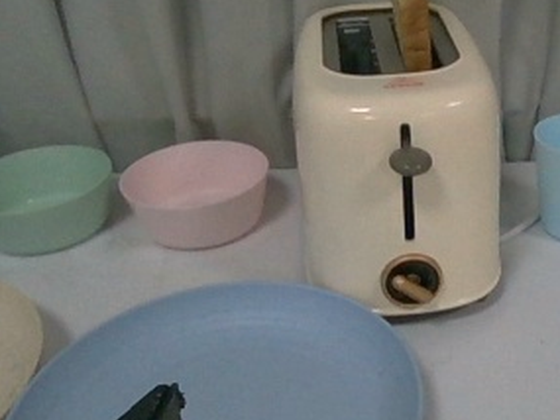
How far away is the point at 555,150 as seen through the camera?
0.556 m

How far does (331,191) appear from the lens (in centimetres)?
48.0

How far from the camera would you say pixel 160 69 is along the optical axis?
682 millimetres

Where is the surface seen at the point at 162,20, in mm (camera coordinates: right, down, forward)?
(-92, -152, 648)

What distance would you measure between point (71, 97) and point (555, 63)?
41.8cm

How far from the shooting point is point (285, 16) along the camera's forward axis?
64.3 centimetres

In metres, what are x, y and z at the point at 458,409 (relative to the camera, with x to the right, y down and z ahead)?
(0.105, 0.118, 0.451)

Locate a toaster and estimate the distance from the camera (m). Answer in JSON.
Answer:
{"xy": [397, 175], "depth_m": 0.462}

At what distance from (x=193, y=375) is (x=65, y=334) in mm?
108

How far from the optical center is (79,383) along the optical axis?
0.487 meters

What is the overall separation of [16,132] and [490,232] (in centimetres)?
44.8

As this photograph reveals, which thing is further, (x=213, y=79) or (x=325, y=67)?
(x=213, y=79)

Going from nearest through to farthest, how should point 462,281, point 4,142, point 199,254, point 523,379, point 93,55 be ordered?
point 523,379
point 462,281
point 199,254
point 93,55
point 4,142

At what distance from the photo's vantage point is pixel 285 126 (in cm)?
70.1

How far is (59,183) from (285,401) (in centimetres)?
34.1

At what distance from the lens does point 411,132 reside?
0.452 m

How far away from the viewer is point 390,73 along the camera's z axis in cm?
49.4

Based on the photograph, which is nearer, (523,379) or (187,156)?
(523,379)
